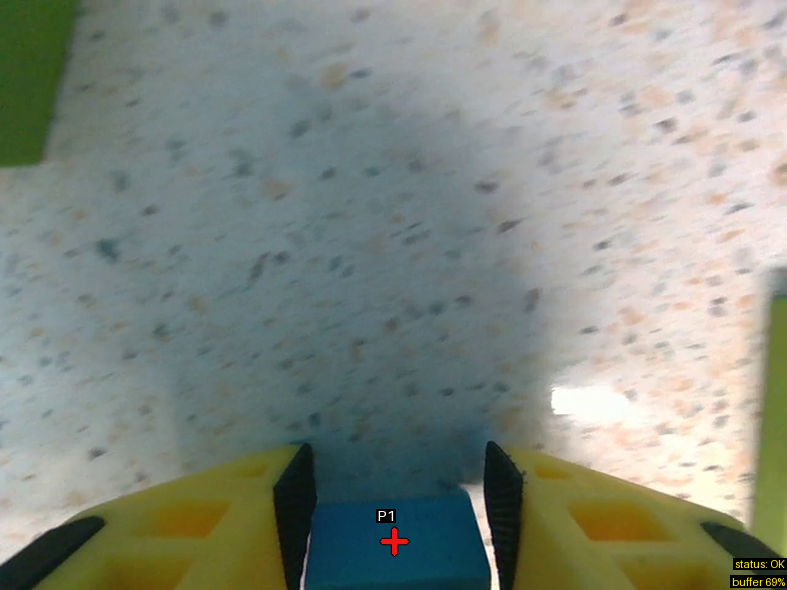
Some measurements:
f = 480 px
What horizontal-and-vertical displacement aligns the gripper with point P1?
1 mm to the left, then 7 mm down
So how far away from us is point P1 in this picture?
Roughly 87 mm
